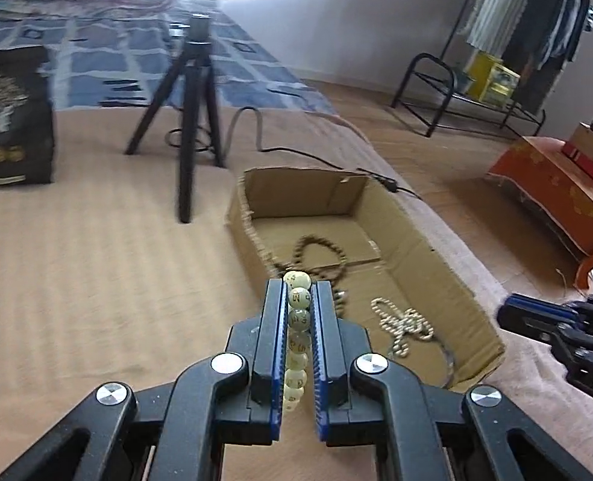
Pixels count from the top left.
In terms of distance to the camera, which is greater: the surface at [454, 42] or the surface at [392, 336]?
The surface at [454, 42].
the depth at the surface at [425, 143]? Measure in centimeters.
Somewhere near 171.4 cm.
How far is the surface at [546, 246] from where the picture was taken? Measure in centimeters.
Roughly 136.6 cm from the viewpoint.
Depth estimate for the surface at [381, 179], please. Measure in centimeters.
I'd estimate 54.6 cm.
